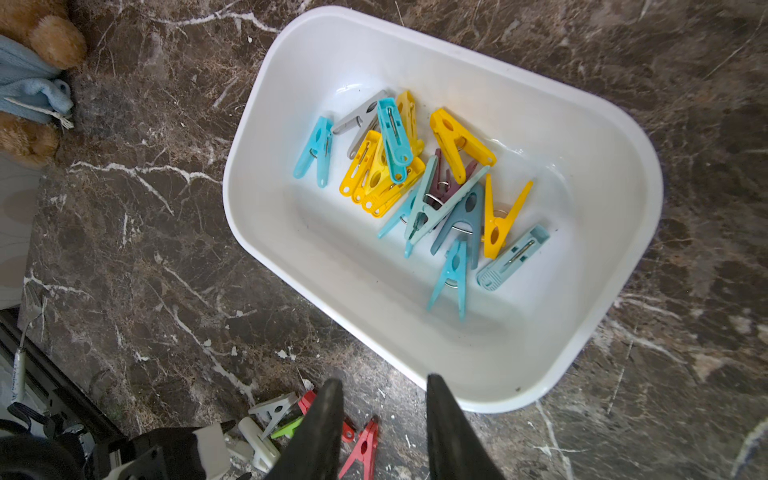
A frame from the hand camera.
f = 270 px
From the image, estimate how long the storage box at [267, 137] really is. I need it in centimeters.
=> close to 24.5 cm
